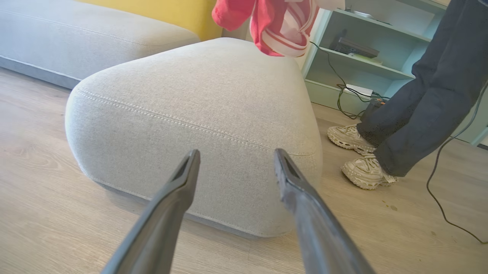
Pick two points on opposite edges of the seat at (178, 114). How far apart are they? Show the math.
Real size ≈ 51.8 cm
Edge pixels: (84, 79), (321, 168)
Size in pixels = √((321 − 84)² + (168 − 79)²) = 253 px
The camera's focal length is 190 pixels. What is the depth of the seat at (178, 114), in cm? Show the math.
Distance = focal length × real size ÷ size in pixels = 190 × 51.8 ÷ 253 = 38.9 cm
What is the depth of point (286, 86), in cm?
52.9
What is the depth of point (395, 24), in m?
1.300
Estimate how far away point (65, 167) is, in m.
0.585
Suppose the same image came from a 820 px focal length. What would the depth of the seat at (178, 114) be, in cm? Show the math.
Distance = focal length × real size ÷ size in pixels = 820 × 51.8 ÷ 253 = 167.9 cm
